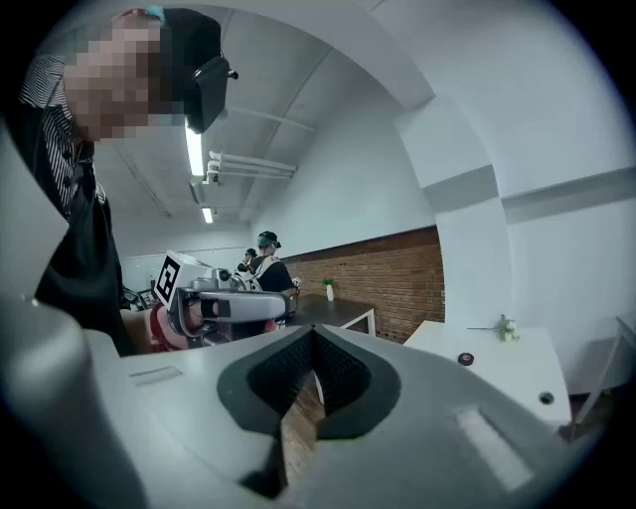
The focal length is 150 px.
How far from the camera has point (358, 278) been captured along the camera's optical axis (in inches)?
61.93

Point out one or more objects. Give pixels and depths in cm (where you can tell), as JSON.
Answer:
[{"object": "small plant", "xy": [328, 291], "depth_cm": 181.6}, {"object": "brick wall", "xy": [397, 279], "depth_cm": 120.1}, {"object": "white table", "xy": [507, 383]}]

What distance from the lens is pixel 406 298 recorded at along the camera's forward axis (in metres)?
1.14

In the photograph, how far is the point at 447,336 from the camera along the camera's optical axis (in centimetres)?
63.8

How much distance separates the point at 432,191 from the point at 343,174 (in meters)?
0.91

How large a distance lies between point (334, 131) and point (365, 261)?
4.747 feet

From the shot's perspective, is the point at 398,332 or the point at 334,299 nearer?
the point at 398,332

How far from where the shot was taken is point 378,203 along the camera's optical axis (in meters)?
1.11

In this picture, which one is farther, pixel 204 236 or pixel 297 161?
pixel 204 236

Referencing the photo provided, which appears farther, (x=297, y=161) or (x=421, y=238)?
(x=297, y=161)

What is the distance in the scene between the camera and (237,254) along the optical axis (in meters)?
4.47

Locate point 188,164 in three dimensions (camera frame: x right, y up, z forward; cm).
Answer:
(-215.8, 149.9, 182.5)

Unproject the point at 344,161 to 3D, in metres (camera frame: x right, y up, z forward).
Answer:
(0.268, 0.908, 1.324)

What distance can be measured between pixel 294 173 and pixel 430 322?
7.927 feet

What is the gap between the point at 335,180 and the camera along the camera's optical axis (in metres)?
1.46

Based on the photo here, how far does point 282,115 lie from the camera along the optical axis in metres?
1.38

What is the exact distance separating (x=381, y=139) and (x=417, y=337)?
4.758 feet

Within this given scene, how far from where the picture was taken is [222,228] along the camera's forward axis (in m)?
4.22
